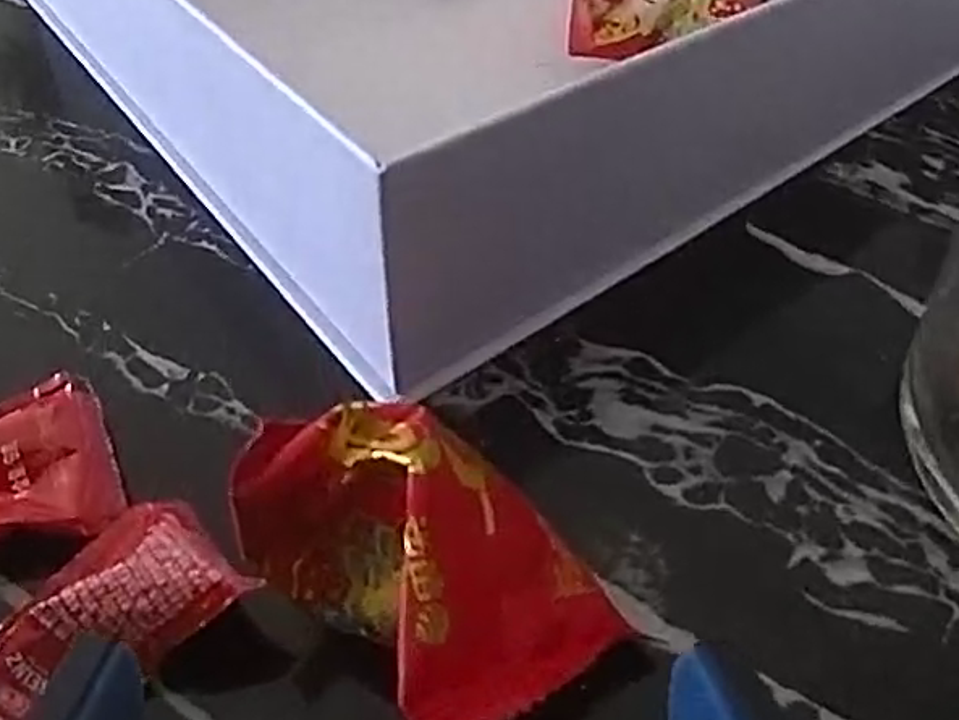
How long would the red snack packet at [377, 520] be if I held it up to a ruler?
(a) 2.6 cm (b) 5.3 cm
b
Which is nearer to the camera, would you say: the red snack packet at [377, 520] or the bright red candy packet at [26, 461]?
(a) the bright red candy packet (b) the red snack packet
b
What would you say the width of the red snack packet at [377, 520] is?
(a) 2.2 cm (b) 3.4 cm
b
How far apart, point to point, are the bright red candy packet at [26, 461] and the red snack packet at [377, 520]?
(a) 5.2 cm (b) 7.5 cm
b
